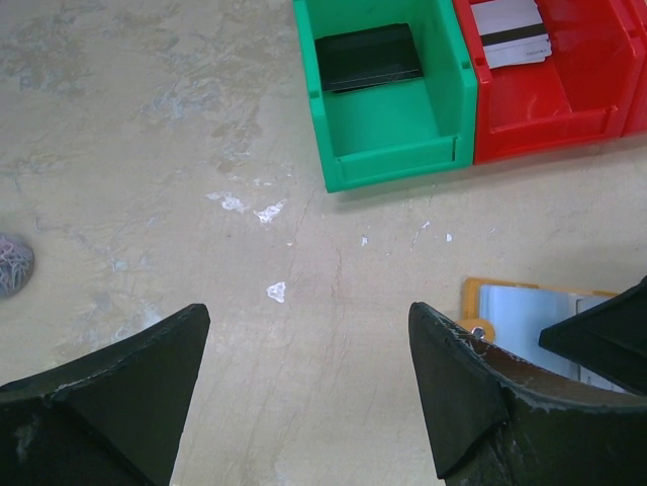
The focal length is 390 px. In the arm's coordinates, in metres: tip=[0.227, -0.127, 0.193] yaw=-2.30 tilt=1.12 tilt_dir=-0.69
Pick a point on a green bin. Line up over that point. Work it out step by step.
Green bin: pixel (396, 131)
Spot straight below the gripper: (332, 338)
Offset right in the picture ≈ 0.060 m
Offset up in the picture ≈ 0.184 m
Picture right, in the arm's axes = (cos(yaw), sin(yaw)) = (cos(-2.30), sin(-2.30)) = (-0.666, -0.746)
Picture up, in the arm's axes = (-sin(yaw), cos(yaw)) = (0.746, -0.666)
Move = offset right × picture right + offset up × picture up = 0.060 × (-0.666, -0.746) + 0.184 × (0.746, -0.666) = (0.097, -0.167) m
Target = tip + move = (0.227, -0.127) + (0.097, -0.167) = (0.324, -0.294) m
Length of the move = √(0.097² + (-0.167)²) = 0.193 m
Already lined up (within 0.02 m)? 0.193 ≥ 0.02, so no
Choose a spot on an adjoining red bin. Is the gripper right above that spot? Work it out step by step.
Adjoining red bin: pixel (571, 98)
Spot straight below the gripper: (332, 338)
Offset right in the picture ≈ 0.216 m
Offset up in the picture ≈ 0.206 m
Picture right, in the arm's axes = (cos(yaw), sin(yaw)) = (cos(-2.30), sin(-2.30)) = (-0.666, -0.746)
Picture up, in the arm's axes = (-sin(yaw), cos(yaw)) = (0.746, -0.666)
Move = offset right × picture right + offset up × picture up = 0.216 × (-0.666, -0.746) + 0.206 × (0.746, -0.666) = (0.010, -0.298) m
Target = tip + move = (0.227, -0.127) + (0.010, -0.298) = (0.237, -0.425) m
Length of the move = √(0.010² + (-0.298)²) = 0.298 m
Lined up (within 0.02 m)? 0.298 ≥ 0.02, so no
